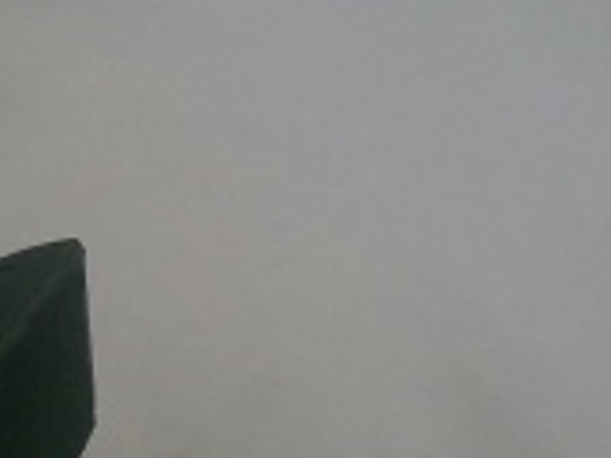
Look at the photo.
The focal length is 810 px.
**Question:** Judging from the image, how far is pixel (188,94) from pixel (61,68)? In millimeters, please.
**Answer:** Approximately 50 millimeters.

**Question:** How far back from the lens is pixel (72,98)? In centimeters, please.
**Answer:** Close to 28.4 centimeters.

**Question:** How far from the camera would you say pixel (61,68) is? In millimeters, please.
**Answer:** It's roughly 298 millimeters from the lens.

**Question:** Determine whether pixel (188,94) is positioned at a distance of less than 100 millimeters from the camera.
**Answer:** no

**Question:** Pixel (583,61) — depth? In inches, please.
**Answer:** 12.8 inches.

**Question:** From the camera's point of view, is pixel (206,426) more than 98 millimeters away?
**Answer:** yes

